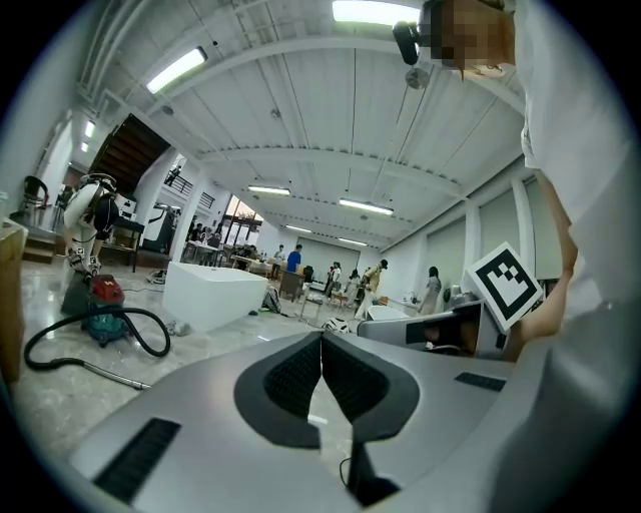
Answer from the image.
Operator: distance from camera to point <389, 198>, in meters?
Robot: 3.12 meters.
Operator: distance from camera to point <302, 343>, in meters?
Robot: 0.09 meters.
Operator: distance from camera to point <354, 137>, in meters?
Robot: 1.86 meters.
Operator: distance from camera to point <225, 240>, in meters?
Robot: 5.61 meters.
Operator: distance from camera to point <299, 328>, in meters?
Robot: 2.28 meters.
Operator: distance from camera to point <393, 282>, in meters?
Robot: 4.64 meters.
